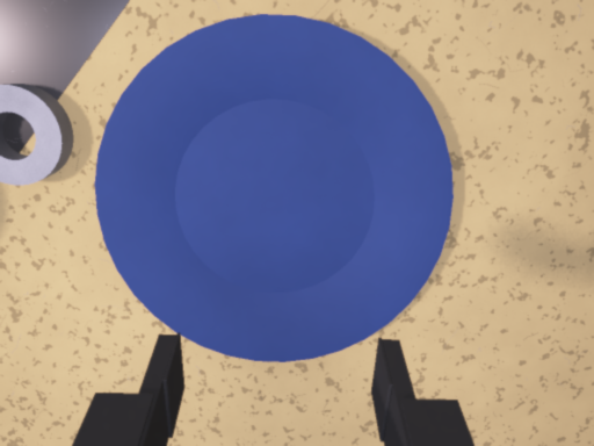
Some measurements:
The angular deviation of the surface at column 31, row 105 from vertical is 90°.
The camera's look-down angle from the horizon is 73°.
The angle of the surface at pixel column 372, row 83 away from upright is 80°.
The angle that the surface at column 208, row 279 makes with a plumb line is 72°.
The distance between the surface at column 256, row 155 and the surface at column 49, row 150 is 13.8cm.
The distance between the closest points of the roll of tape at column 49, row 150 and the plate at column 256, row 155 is 2.3cm.
